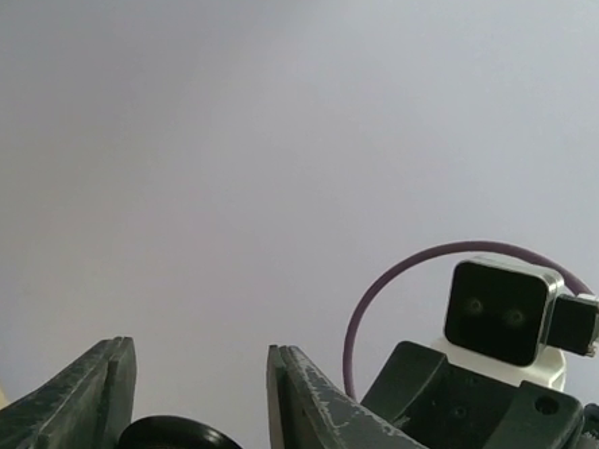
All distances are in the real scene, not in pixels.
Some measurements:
Tell me the distance between point (259, 306) and point (205, 186).
About 165 mm

Report the depth value at point (258, 360).
About 713 mm

If I'm looking through this camera, how far away is point (57, 16)?
About 730 mm

